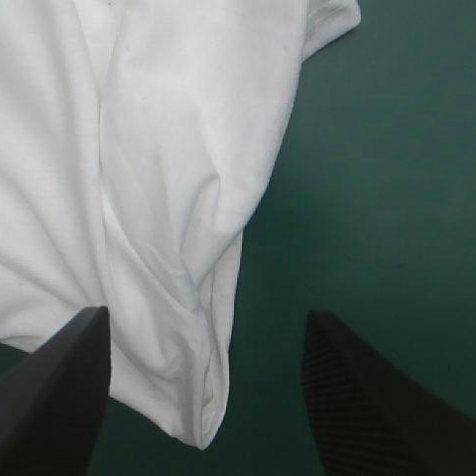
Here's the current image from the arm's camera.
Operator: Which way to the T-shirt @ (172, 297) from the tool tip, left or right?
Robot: left
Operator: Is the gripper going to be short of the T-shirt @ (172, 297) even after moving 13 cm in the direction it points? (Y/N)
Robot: N
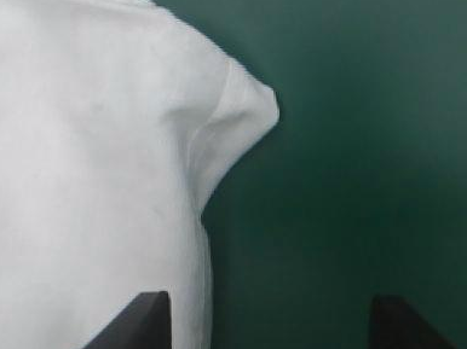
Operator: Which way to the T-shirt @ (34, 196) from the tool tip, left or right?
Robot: left
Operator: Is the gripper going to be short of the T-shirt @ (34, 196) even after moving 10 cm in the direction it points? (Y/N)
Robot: N
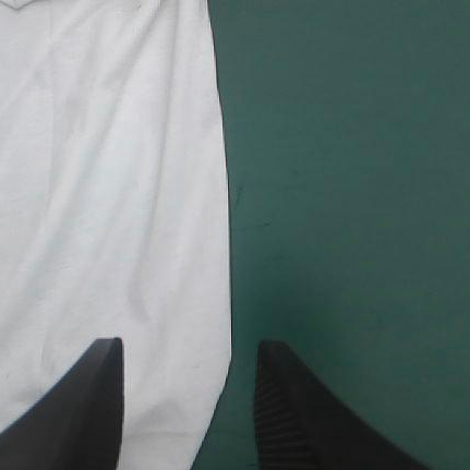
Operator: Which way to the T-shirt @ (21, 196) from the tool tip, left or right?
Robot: left
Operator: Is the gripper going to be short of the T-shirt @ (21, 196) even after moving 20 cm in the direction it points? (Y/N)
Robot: Y
